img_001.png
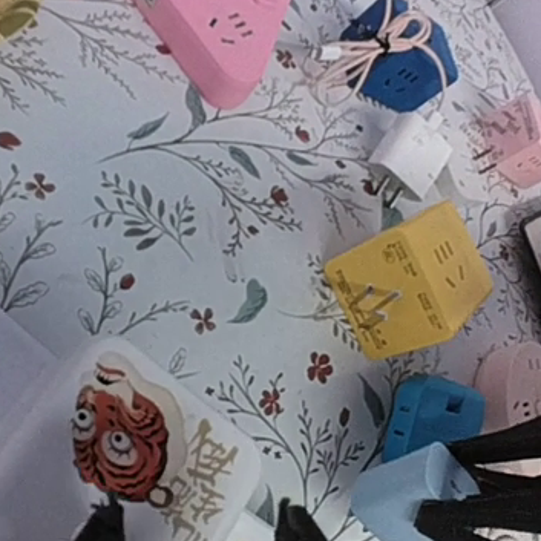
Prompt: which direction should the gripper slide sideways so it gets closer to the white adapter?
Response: Right

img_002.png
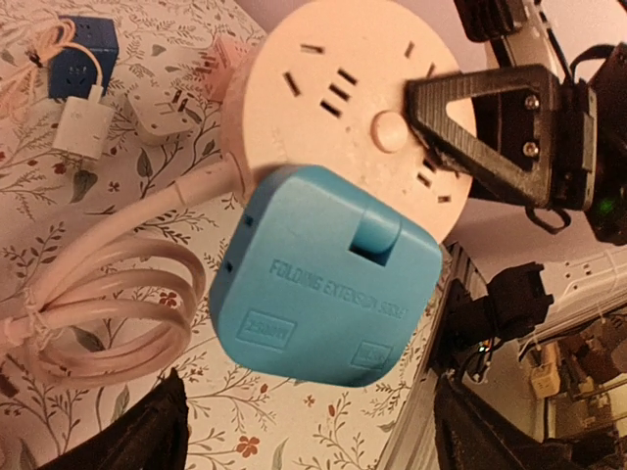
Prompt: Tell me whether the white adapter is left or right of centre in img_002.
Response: Left

